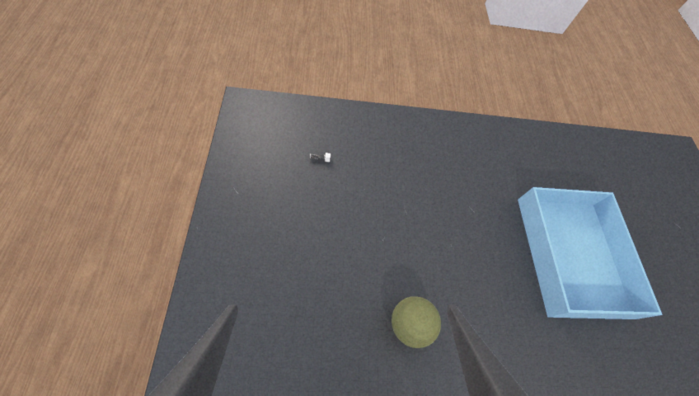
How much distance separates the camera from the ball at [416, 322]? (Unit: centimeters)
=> 36.9cm
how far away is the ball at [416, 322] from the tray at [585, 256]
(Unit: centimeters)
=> 30.2cm
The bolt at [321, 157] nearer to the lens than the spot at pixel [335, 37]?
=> yes
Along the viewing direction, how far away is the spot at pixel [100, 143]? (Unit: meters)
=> 1.243m
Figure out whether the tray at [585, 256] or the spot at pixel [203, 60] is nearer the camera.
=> the tray at [585, 256]
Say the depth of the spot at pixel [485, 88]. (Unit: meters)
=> 1.633m
